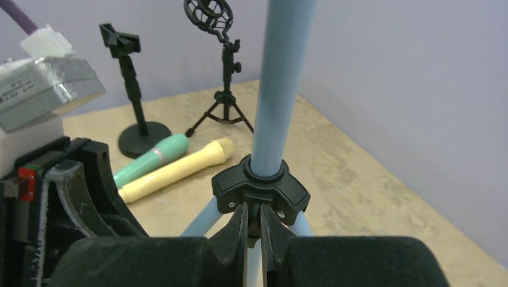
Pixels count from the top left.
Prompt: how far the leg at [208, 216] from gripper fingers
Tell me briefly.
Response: About 1.7 inches.

